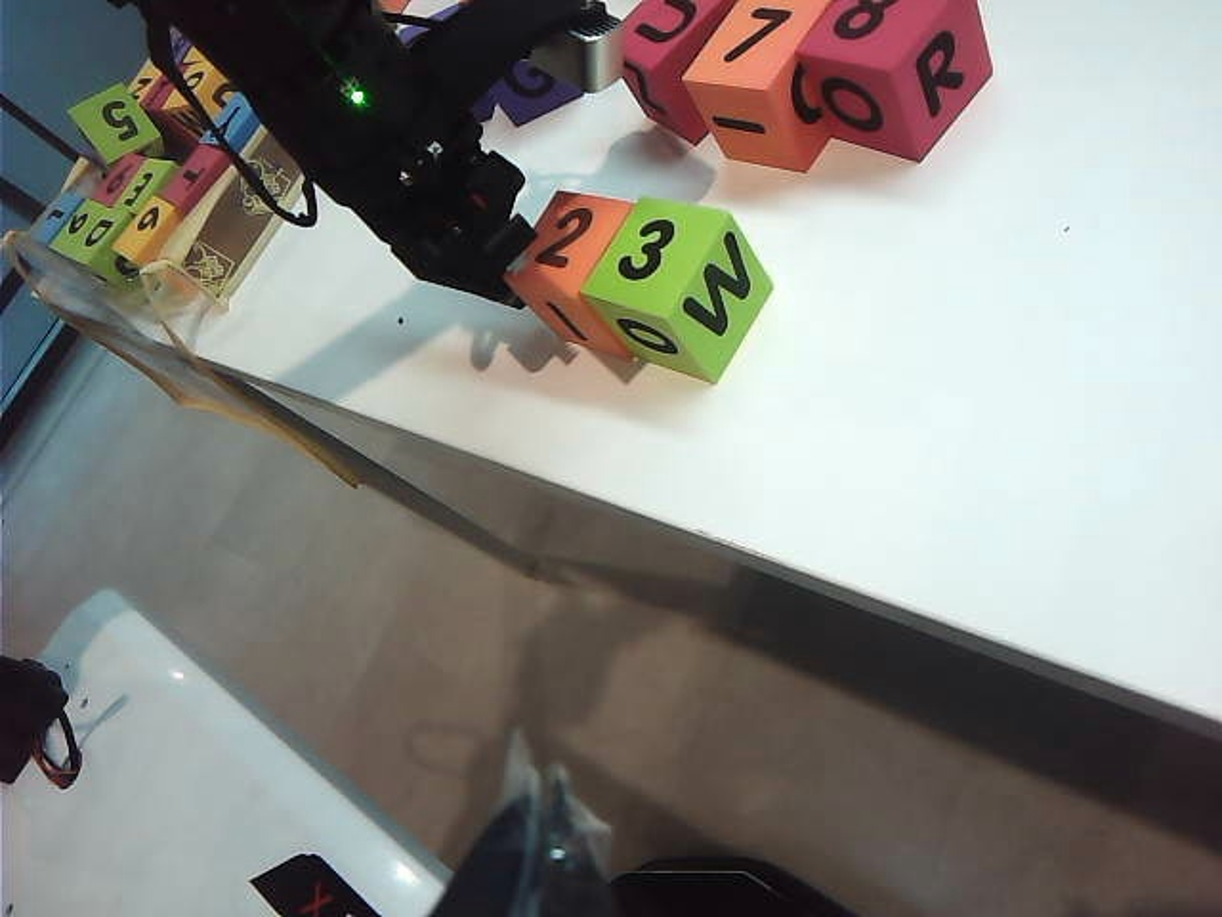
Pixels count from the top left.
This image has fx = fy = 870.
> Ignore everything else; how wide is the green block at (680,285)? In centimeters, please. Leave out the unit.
6.8
